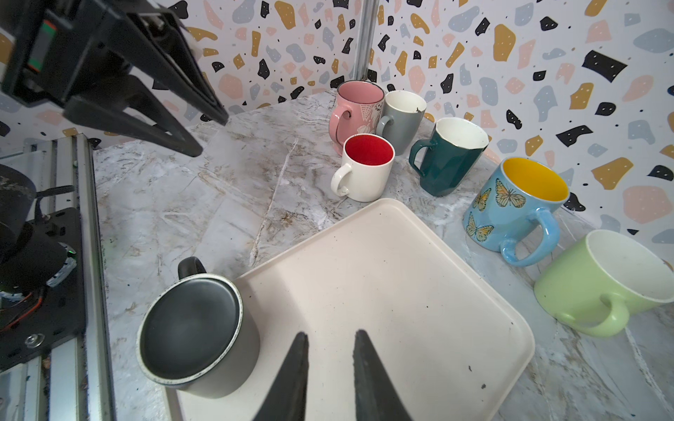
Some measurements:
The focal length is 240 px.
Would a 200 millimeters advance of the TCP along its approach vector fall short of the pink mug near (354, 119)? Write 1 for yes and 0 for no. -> 1
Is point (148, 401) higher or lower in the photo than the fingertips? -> lower
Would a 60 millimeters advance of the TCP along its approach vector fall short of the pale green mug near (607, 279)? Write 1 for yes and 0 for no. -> 1
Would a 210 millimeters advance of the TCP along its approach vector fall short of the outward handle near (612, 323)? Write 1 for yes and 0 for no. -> 0
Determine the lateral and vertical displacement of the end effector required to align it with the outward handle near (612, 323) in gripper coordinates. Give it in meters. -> 0.279 meters right, 0.113 meters down
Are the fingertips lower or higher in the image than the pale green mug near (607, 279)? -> lower
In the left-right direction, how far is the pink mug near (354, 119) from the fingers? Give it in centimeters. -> 4.5 centimeters right
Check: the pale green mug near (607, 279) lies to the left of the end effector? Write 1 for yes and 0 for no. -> 0
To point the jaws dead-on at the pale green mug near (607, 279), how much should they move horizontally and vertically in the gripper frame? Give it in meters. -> 0.291 meters right, 0.086 meters down
